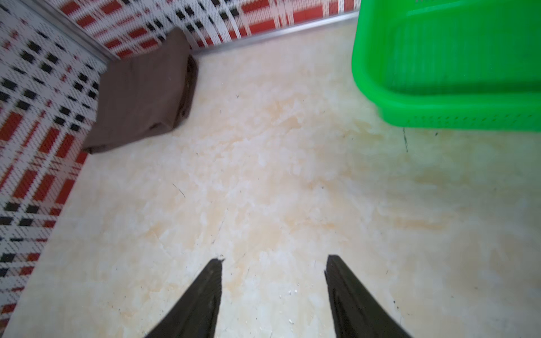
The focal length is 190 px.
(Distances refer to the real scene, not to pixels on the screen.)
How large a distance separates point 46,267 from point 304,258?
1.987 ft

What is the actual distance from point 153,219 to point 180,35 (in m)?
0.42

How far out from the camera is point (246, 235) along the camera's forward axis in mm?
292

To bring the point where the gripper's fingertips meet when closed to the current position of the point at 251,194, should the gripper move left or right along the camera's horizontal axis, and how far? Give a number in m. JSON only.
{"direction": "left", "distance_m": 0.033}

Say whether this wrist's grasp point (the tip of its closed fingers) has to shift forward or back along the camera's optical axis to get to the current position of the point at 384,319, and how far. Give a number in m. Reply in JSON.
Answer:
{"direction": "back", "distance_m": 0.036}

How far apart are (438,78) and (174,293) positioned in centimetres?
49.5

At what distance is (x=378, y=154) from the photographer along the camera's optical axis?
0.26 m

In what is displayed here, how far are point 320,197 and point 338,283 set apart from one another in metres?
0.20

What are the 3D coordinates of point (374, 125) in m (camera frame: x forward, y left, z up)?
(0.279, -0.152, 0.058)

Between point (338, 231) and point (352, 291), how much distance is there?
19.1 centimetres

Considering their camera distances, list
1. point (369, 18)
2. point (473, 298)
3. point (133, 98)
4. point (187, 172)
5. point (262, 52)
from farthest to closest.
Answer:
1. point (133, 98)
2. point (262, 52)
3. point (187, 172)
4. point (369, 18)
5. point (473, 298)

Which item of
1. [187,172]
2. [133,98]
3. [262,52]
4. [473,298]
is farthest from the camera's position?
[133,98]

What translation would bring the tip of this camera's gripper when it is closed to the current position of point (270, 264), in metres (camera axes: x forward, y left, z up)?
(0.169, 0.001, -0.077)

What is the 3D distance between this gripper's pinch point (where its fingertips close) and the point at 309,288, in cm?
17.6

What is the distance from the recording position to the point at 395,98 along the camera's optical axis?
180 millimetres

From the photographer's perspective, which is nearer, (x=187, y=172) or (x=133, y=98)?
(x=187, y=172)

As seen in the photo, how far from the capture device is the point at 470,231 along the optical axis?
0.664ft

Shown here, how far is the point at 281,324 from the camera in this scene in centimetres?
23.5

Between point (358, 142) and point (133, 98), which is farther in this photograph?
point (133, 98)

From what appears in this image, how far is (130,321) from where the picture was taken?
31.8cm

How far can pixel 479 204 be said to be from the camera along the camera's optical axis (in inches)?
8.18

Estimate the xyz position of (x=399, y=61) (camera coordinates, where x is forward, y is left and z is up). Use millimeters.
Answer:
(294, -200, 153)

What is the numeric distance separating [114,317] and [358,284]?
450mm

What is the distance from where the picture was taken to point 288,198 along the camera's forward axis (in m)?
0.29

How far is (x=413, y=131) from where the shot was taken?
0.26 meters

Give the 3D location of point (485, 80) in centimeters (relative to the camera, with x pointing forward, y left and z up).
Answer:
(24.2, -27.5, 10.3)
